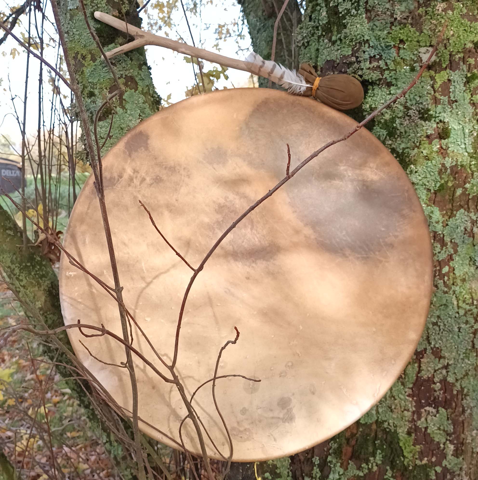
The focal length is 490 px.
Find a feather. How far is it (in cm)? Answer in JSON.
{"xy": [277, 73], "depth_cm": 70.4}
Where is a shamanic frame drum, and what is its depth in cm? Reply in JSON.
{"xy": [261, 275], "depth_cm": 75.3}
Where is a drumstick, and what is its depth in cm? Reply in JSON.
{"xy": [254, 63], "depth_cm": 70.4}
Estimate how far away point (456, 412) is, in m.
0.764
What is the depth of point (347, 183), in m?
0.705
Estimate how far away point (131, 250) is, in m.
0.733
